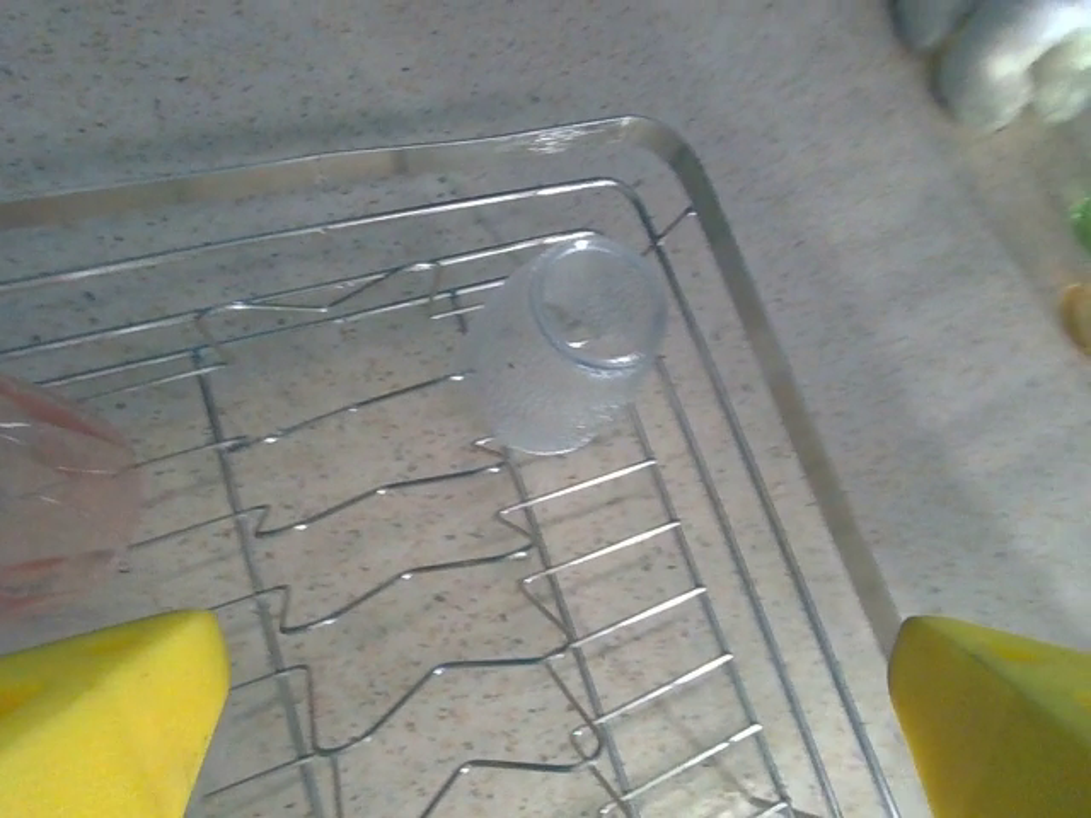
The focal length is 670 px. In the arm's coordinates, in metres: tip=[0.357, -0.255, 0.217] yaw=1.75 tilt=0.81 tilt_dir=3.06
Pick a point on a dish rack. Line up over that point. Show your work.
Dish rack: pixel (474, 629)
Going straight down, the gripper lands at: (432, 629)
Error right in the picture ≈ 0.017 m
Error up in the picture ≈ 0.000 m
Picture right, in the arm's axes = (cos(yaw), sin(yaw)) = (cos(1.75), sin(1.75)) = (-0.178, 0.984)
Picture up, in the arm's axes = (-sin(yaw), cos(yaw)) = (-0.984, -0.178)
Move = error right × picture right + error up × picture up = 0.017 × (-0.178, 0.984) + 0.000 × (-0.984, -0.178) = (-0.003, 0.017) m
Goal = tip + move = (0.357, -0.255) + (-0.003, 0.017) = (0.354, -0.238) m
Length of the move = √((-0.003)² + 0.017²) = 0.017 m
Already lined up (within 0.02 m)? 0.017 < 0.02, so yes
